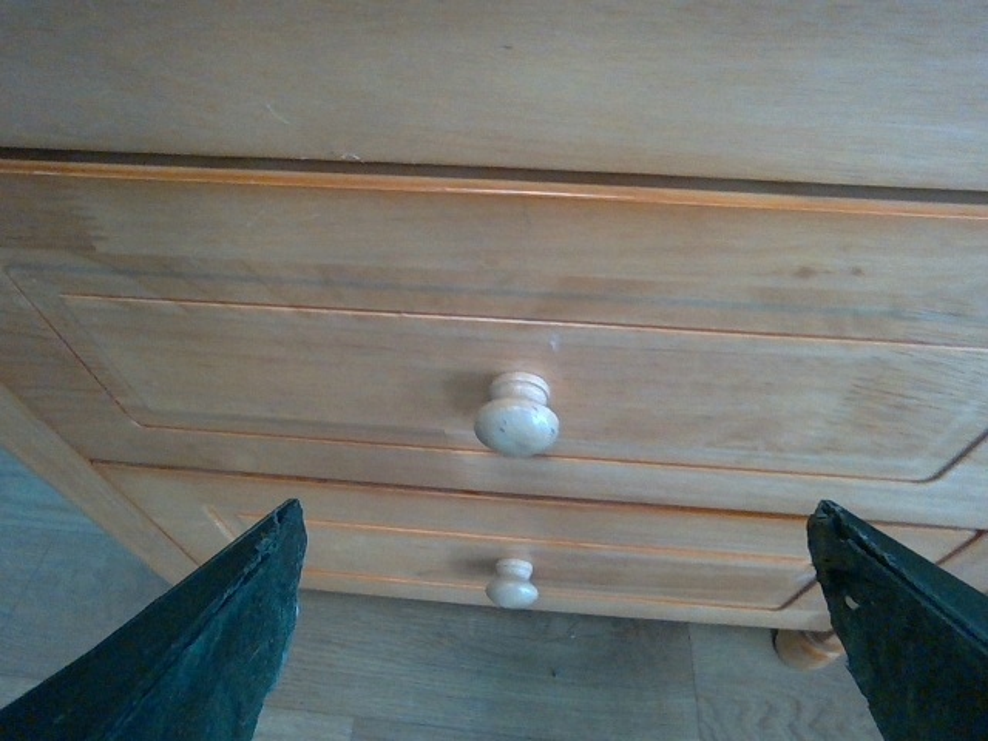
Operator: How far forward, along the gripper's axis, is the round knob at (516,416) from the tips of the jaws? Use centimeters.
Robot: About 7.0 centimeters.
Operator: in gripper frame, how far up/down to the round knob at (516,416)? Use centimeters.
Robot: Down by 2.7 centimeters.
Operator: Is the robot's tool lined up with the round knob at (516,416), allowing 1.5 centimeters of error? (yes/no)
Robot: no
